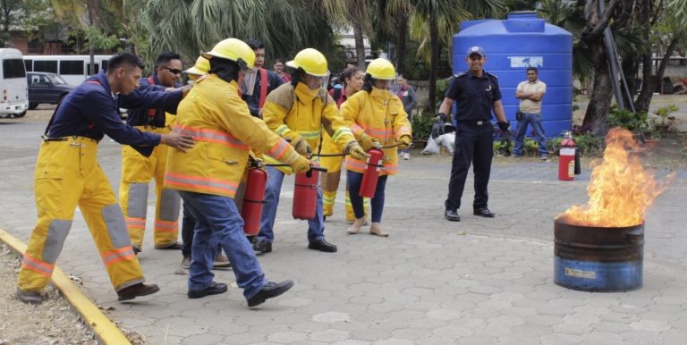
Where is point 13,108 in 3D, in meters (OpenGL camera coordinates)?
(-10.85, 2.11, -29.83)

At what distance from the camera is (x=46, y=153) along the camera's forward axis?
5969 millimetres

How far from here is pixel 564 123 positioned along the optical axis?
1742 centimetres

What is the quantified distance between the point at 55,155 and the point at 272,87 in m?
3.35

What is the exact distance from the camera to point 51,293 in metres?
6.43

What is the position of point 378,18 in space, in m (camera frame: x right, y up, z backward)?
(0.71, 3.11, -18.28)

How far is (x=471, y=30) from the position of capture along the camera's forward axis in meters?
17.2

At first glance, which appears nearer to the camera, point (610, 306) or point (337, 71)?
point (610, 306)

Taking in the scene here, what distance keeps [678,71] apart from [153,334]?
1838 inches

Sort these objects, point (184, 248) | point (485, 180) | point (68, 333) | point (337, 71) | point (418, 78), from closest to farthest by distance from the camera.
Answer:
point (68, 333) < point (184, 248) < point (485, 180) < point (337, 71) < point (418, 78)

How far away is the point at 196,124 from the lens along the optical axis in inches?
231

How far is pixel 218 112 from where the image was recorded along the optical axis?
19.1ft

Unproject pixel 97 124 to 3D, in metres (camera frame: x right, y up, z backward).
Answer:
(-1.63, 0.32, -5.98)

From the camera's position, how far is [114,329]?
17.7 ft

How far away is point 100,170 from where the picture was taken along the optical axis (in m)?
6.17

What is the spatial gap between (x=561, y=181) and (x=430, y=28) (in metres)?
7.39

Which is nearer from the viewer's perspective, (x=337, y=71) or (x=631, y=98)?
(x=631, y=98)

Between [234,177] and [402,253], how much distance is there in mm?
2409

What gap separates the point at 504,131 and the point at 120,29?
30.4 meters

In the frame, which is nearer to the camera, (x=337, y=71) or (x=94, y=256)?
(x=94, y=256)

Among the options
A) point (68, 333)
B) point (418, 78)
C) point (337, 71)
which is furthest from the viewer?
point (418, 78)

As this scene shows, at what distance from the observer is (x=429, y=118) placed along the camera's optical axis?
60.4ft

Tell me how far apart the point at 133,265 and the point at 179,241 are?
240 centimetres
